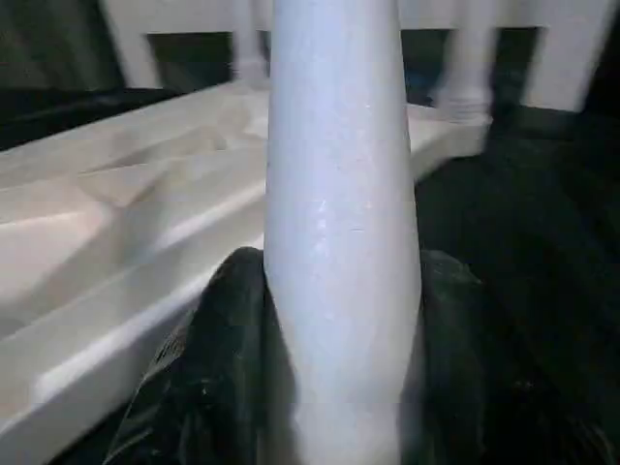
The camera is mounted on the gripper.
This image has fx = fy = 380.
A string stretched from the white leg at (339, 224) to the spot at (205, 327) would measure 0.036 m.
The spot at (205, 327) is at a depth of 0.073 m.
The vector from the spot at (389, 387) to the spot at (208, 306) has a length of 0.041 m.
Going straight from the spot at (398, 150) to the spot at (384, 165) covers 0.007 m.
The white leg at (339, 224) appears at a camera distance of 0.087 m.
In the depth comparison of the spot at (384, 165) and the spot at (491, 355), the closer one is the spot at (491, 355).
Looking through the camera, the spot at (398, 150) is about 0.095 m away.
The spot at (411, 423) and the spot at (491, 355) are 0.026 m apart.
